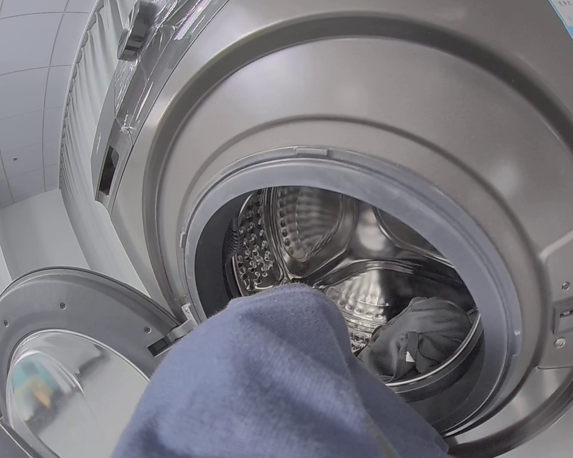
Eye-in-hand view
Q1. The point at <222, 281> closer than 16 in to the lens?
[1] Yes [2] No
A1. [1] Yes

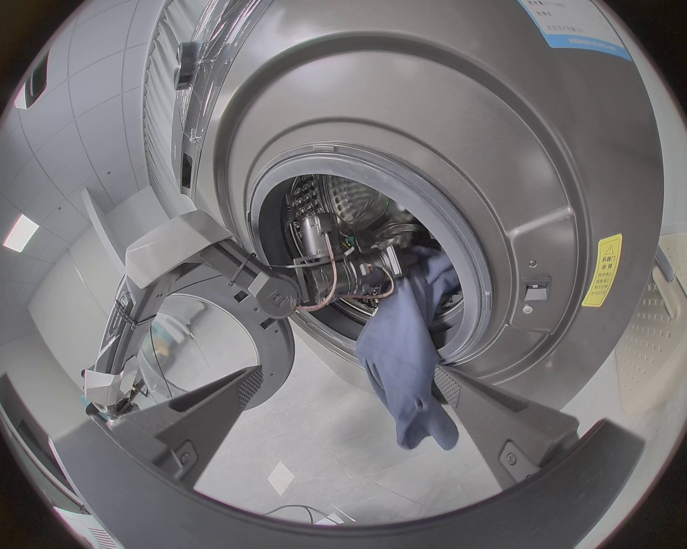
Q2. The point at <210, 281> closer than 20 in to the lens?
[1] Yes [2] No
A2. [1] Yes

